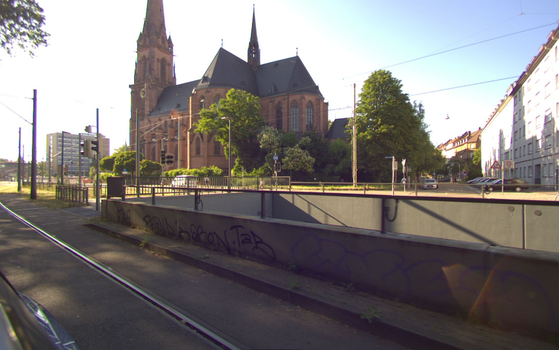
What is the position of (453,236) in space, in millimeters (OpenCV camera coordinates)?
(5842, 1976, 9508)

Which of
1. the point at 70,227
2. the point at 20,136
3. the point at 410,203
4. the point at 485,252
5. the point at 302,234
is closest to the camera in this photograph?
the point at 485,252

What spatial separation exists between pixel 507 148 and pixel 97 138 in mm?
66876

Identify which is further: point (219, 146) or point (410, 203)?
point (219, 146)

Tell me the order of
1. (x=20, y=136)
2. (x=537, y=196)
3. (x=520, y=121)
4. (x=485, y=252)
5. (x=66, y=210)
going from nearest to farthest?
1. (x=485, y=252)
2. (x=66, y=210)
3. (x=20, y=136)
4. (x=537, y=196)
5. (x=520, y=121)

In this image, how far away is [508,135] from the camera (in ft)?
181

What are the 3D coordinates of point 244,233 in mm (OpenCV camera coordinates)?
(-1452, 2700, 13532)

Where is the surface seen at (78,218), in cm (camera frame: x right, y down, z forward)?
(-928, 206, 1371)

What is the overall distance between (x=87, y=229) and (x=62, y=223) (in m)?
2.73

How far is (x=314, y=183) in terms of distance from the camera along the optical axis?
46.1 meters

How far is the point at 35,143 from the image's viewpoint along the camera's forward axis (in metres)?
20.7

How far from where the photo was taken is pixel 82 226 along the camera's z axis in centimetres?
1145

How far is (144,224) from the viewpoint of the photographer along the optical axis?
7.12 m

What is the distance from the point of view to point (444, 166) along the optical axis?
79595 millimetres

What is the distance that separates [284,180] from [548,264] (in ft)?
126

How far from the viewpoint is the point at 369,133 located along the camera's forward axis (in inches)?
1702

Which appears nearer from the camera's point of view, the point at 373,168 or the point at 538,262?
the point at 538,262

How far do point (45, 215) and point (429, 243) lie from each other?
1824 centimetres

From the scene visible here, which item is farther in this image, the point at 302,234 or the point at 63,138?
the point at 63,138

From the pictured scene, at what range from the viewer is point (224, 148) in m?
53.3

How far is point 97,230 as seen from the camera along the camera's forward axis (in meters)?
9.43

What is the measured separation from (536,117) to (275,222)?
41.1 m

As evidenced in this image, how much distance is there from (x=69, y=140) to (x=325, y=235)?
1879 cm
